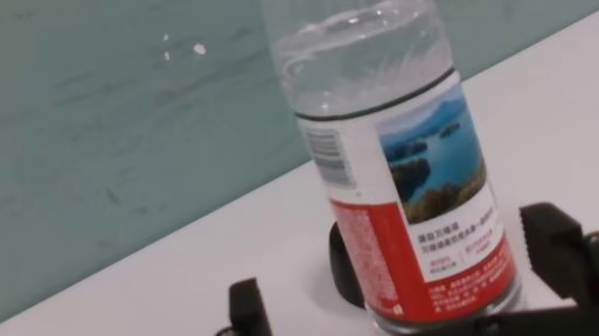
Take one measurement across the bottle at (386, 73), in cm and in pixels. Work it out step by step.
Physical span ≈ 6.0 cm
Edge pixels: (290, 102), (451, 54)
Span in pixels = √((451 - 290)² + (102 - 54)²) = 168 px
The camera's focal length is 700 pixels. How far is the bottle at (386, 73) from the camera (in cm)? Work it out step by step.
Depth = focal length × physical span / span in pixels = 700 × 6.0 / 168 = 25.0 cm
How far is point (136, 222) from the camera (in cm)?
53.5
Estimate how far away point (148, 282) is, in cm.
47.9
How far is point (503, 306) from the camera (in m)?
0.268
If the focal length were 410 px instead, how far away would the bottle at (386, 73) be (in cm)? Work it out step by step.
Depth = focal length × physical span / span in pixels = 410 × 6.0 / 168 = 14.6 cm
